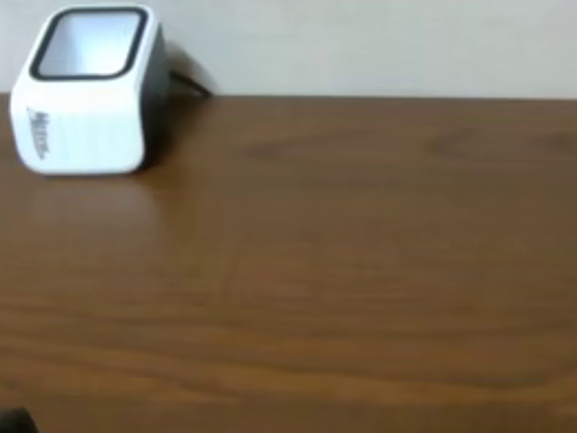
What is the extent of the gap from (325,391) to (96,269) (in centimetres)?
16.8

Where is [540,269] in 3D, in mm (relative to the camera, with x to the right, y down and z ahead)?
(141, 30, 387)

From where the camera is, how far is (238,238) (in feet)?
1.452

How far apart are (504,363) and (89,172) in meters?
0.319

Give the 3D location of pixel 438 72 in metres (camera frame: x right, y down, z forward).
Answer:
(0.126, -0.121, 0.590)

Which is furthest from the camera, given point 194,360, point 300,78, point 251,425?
point 300,78

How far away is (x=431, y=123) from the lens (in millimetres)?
554

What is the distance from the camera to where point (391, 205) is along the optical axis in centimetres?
45.9

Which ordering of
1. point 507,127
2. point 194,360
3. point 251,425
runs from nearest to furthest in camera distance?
point 251,425
point 194,360
point 507,127

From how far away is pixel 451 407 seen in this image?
310mm

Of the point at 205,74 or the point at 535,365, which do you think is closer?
the point at 535,365

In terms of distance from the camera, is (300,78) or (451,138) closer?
(451,138)

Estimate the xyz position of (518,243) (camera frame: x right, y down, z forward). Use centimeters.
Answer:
(13.5, 1.6, 41.0)

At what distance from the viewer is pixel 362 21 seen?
1.900ft

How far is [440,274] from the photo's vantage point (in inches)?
15.44

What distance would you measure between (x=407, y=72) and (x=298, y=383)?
340 mm

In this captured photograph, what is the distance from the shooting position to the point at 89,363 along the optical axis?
1.185ft

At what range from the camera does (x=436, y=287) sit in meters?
0.383

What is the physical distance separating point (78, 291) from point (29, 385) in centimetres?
7.0

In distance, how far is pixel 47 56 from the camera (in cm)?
52.5

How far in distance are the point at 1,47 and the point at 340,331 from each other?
1.452 feet

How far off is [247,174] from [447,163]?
0.140 meters

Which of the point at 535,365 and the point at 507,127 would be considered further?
the point at 507,127
